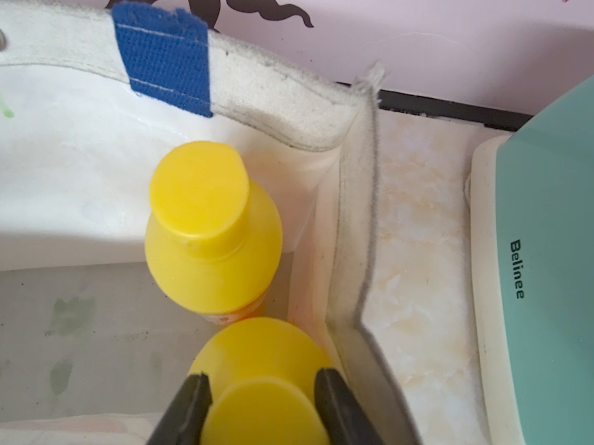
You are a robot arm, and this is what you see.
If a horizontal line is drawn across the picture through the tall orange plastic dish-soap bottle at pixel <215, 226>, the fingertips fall below it.
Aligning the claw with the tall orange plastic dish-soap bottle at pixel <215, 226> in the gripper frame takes 1 centimetre to the left and 4 centimetres up.
